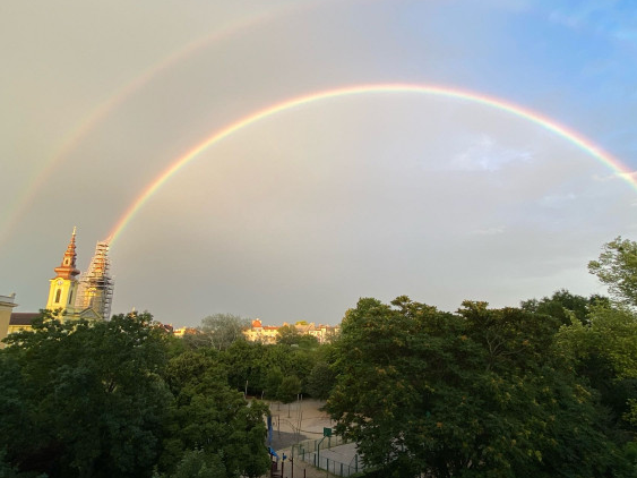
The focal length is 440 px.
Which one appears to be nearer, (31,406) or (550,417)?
(550,417)

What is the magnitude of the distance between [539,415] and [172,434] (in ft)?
47.9

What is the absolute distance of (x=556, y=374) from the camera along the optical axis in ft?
46.5

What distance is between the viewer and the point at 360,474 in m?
23.5

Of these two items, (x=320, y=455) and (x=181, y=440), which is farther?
(x=320, y=455)

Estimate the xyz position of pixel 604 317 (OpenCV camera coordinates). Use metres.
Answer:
(15.05, 4.21, 22.12)

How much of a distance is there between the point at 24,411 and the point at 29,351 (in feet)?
11.6

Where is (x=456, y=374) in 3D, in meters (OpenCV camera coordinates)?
(4.40, 4.34, 13.49)

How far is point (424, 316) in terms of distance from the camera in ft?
49.2

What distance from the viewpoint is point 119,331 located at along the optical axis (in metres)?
17.5

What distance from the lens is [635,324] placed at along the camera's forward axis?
68.3 feet

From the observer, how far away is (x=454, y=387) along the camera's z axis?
516 inches

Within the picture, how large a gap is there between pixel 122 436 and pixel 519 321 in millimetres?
15256

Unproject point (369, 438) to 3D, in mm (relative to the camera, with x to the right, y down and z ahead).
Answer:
(1544, 6013, 12727)

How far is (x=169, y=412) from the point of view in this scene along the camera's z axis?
19.0m

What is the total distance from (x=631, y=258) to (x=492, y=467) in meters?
15.4

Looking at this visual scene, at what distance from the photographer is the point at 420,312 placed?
15152mm

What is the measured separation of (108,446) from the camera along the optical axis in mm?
17634

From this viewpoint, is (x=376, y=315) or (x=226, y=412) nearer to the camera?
(x=376, y=315)

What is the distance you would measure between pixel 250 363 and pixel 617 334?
4032 centimetres

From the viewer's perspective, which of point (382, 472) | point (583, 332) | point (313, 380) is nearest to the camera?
point (382, 472)

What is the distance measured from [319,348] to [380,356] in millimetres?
52438

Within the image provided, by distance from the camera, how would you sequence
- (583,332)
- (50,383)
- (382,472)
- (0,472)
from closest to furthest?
(0,472), (382,472), (50,383), (583,332)
